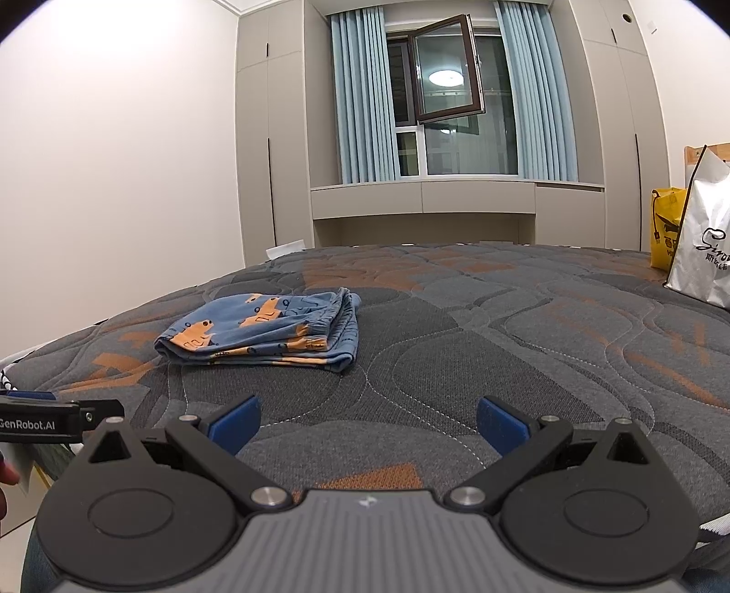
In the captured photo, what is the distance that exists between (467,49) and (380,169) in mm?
1171

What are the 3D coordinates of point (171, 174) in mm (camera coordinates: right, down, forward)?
(-1136, -831, 1588)

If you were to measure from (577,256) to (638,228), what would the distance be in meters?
1.115

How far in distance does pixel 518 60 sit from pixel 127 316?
9.181ft

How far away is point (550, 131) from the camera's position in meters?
1.929

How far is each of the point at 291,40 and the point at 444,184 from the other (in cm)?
151.0

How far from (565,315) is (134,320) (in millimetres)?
777

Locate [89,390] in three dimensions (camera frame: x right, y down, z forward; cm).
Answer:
(-30.8, 8.0, 27.4)

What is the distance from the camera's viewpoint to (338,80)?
85.05 inches

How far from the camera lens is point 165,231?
162.0cm

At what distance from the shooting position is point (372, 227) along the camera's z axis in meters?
2.302

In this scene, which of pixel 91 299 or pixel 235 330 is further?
pixel 91 299

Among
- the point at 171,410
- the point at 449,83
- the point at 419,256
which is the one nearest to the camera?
the point at 171,410

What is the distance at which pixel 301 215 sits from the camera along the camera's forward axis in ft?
6.904

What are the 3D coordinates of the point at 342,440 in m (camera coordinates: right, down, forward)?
(-0.017, 0.080, 0.211)

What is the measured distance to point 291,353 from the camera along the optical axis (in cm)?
33.7

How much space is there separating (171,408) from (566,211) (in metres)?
2.106

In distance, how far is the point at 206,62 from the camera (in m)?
1.597

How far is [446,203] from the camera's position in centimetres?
188.1

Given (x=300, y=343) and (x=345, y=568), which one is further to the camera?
(x=300, y=343)

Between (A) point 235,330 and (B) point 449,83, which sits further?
(B) point 449,83

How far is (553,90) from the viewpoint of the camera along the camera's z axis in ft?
5.934

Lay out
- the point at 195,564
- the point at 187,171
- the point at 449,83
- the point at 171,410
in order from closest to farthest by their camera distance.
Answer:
the point at 195,564 < the point at 171,410 < the point at 187,171 < the point at 449,83
